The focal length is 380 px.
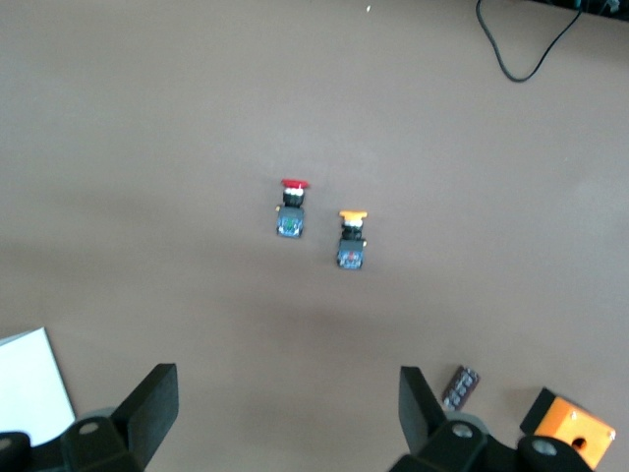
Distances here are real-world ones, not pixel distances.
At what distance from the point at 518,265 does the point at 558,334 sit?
12.4 cm

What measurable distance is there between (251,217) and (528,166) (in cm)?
40.5

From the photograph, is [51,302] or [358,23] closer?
[358,23]

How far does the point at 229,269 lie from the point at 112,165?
0.227 metres

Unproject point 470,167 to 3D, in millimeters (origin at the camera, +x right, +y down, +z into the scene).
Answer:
(219, -100, 542)

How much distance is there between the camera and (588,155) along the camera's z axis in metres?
0.538

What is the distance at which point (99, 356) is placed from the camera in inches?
22.77

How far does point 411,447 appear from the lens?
131mm

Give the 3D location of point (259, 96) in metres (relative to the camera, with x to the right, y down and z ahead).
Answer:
(-0.080, -0.198, 0.535)

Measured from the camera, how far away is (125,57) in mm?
532

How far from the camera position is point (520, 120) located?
534 mm

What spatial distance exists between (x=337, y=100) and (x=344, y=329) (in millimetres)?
333

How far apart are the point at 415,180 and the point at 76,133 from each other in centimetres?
49.3

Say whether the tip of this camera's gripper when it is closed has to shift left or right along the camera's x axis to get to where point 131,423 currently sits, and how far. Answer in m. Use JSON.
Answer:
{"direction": "left", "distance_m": 0.045}

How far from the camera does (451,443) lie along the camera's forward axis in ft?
0.327

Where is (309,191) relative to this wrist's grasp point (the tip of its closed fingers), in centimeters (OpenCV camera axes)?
(-0.1, -12.6, 38.5)

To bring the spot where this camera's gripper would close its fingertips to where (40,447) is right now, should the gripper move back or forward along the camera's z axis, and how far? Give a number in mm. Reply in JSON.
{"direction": "back", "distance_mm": 57}

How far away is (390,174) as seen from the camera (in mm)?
544

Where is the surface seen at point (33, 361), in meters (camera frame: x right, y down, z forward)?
(-0.403, 0.176, 0.536)

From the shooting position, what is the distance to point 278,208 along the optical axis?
0.531 m

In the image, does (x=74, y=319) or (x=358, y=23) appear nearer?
(x=358, y=23)

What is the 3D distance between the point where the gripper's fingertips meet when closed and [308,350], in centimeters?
42.5

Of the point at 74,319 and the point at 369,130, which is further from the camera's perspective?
the point at 74,319

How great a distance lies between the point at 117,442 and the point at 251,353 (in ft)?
1.601

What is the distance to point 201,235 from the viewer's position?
0.557 m
